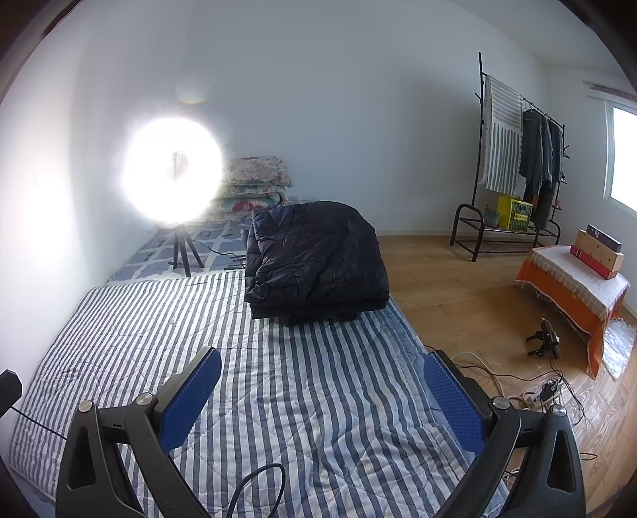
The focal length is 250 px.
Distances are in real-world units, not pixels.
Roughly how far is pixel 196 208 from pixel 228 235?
0.499 metres

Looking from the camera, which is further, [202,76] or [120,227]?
[202,76]

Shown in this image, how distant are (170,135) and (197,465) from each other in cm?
69.2

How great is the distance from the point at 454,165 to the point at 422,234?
676mm

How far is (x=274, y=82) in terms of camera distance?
3.936 feet

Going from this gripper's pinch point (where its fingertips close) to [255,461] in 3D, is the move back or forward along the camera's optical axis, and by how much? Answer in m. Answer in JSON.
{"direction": "forward", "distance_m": 0.173}

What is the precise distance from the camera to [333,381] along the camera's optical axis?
0.448m

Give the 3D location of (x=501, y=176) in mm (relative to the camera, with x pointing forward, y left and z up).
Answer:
(1565, -1457, 808)

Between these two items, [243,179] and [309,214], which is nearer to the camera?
[309,214]

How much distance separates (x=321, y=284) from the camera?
0.470 meters

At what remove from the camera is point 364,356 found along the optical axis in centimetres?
49.3

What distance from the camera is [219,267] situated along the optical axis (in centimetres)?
81.8

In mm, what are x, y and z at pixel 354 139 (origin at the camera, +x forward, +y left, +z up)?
(1522, -205, 925)

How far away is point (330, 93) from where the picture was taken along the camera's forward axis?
131.7cm

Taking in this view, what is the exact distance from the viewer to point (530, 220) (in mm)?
1784

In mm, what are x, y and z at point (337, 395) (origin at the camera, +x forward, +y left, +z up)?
(424, -22, -225)

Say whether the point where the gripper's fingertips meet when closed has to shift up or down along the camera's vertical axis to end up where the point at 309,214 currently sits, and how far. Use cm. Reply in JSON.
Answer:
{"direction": "up", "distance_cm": 19.4}

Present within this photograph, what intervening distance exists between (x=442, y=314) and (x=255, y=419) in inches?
39.91

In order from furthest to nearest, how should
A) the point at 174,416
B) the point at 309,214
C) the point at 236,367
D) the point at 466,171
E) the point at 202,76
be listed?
1. the point at 466,171
2. the point at 202,76
3. the point at 309,214
4. the point at 236,367
5. the point at 174,416

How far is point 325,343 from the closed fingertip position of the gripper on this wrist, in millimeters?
411

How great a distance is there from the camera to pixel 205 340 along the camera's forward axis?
1.704ft

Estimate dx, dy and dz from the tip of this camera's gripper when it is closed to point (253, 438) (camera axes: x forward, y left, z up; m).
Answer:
(0.209, 0.120, -0.238)

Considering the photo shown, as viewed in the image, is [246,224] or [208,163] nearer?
[208,163]

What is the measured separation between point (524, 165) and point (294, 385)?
2476 mm

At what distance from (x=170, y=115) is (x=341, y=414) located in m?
1.671

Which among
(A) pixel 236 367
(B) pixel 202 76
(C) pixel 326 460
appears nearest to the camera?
(C) pixel 326 460

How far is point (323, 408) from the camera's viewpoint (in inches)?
15.77
